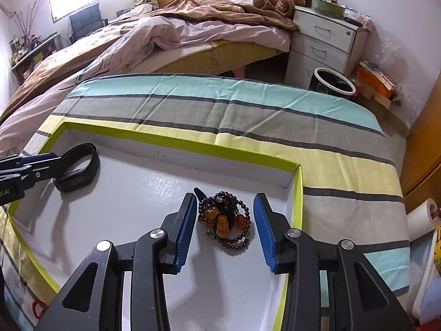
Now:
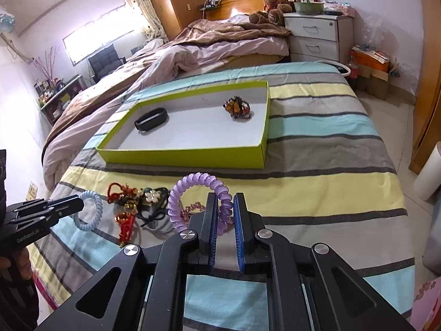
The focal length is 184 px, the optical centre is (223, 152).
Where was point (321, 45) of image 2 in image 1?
[328, 52]
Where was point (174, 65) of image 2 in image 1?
[149, 40]
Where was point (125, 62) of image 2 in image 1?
[106, 24]
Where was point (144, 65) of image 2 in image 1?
[121, 32]
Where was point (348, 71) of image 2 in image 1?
[352, 89]
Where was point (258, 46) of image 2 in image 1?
[257, 34]
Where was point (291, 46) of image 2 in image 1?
[294, 43]
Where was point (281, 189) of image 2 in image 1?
out of view
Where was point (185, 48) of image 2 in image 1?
[168, 21]
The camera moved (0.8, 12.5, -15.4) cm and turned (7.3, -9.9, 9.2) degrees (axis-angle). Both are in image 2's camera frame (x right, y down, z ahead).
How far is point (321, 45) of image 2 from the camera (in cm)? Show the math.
Match in image 1: (328, 52)
Lens distortion: too large to triangulate
Estimated depth ≈ 91.3 cm
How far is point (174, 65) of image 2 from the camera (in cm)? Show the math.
Match in image 1: (149, 40)
Lens distortion: too large to triangulate
Estimated depth ≈ 81.3 cm
